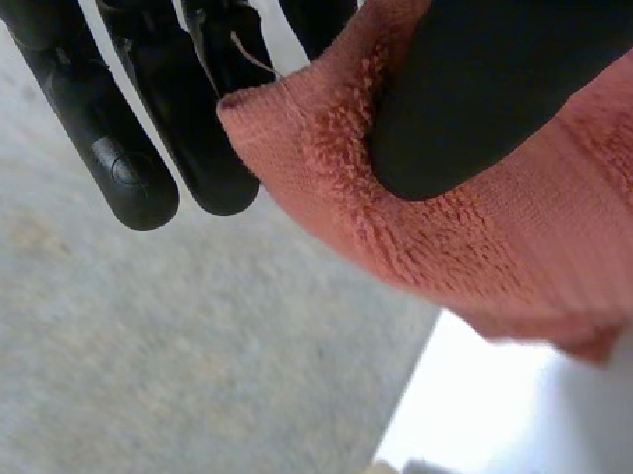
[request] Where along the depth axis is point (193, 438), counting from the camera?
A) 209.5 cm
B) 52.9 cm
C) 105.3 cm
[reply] B
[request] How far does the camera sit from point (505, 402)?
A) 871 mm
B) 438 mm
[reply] B
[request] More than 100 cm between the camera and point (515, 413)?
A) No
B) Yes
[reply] A
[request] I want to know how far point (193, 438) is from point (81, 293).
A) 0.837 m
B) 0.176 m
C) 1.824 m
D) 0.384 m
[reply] B
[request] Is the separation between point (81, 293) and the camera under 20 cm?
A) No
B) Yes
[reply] A
